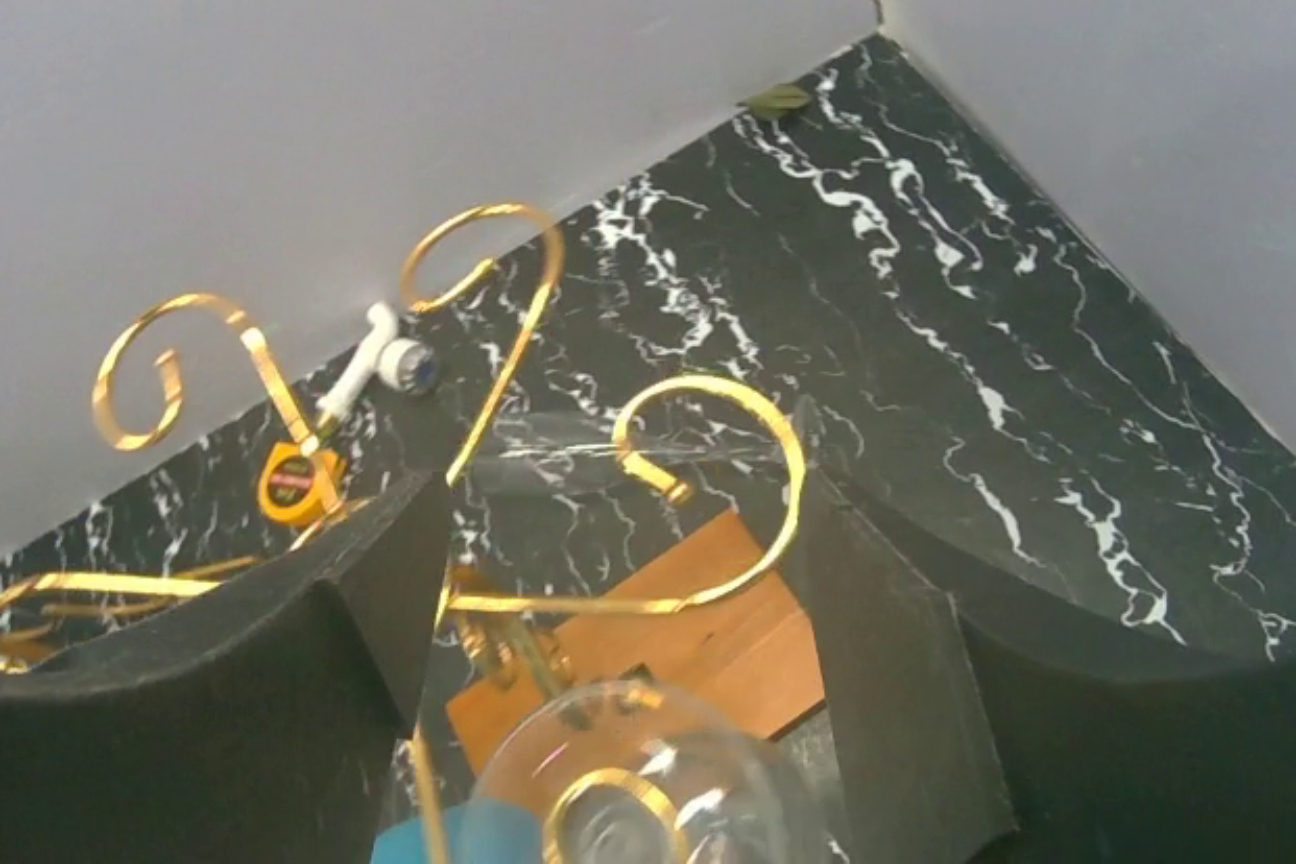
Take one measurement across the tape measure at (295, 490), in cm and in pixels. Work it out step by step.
Actual size ≈ 4.8 cm
Opposite edges: (284, 522), (308, 457)
Size in pixels = √((308 − 284)² + (522 − 457)²) = 69 px
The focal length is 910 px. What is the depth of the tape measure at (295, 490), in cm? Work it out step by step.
Depth = focal length × actual size / size in pixels = 910 × 4.8 / 69 = 63.3 cm
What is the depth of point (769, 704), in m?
0.496
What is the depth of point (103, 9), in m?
0.462
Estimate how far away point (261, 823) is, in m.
0.075
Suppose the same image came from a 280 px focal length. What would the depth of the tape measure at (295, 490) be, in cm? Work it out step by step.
Depth = focal length × actual size / size in pixels = 280 × 4.8 / 69 = 19.5 cm
